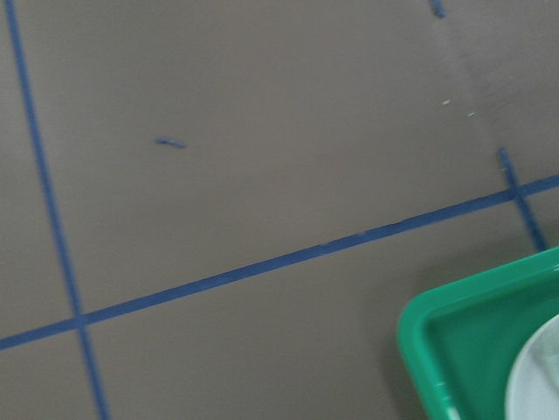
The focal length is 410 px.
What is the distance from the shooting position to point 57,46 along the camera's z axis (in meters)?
0.436

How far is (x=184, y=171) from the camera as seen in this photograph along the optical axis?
1.279 feet

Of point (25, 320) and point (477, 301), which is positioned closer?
point (477, 301)

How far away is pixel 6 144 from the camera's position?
1.400ft

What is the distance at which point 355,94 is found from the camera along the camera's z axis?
37.4cm

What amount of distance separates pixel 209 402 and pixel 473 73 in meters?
0.377

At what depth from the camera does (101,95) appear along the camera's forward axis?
0.412 meters

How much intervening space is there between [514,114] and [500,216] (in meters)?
0.092

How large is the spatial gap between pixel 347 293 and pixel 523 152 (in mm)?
193

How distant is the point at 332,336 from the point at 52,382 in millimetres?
271

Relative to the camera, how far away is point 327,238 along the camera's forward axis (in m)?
0.362

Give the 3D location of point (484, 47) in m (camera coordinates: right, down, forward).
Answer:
(0.183, -0.147, 0.363)

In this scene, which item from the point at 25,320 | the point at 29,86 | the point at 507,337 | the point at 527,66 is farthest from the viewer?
the point at 29,86

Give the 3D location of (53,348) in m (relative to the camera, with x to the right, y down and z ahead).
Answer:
(-0.218, 0.131, 0.391)

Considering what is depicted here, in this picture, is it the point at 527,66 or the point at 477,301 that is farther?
the point at 527,66

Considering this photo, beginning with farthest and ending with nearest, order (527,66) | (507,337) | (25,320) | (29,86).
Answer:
(29,86) > (25,320) > (527,66) > (507,337)

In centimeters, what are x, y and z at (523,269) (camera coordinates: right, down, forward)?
(18.4, 4.3, 30.5)

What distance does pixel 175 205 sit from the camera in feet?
1.272

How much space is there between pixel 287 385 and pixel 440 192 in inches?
8.40

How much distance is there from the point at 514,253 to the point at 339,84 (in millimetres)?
212

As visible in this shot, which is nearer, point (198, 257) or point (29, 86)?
point (198, 257)

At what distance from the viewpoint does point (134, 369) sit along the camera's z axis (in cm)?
37.6

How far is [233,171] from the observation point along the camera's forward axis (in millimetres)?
383
